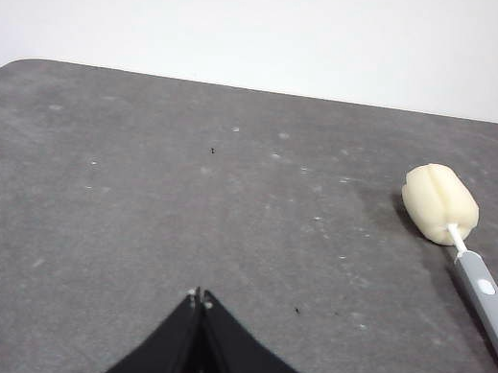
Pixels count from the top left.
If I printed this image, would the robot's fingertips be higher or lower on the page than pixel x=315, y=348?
higher
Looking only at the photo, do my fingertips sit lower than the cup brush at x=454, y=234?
yes
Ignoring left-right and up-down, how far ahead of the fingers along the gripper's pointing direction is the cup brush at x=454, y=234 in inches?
roughly 9.2 inches
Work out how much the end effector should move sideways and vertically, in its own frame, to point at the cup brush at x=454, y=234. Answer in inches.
8.6 inches to the right, 2.9 inches down
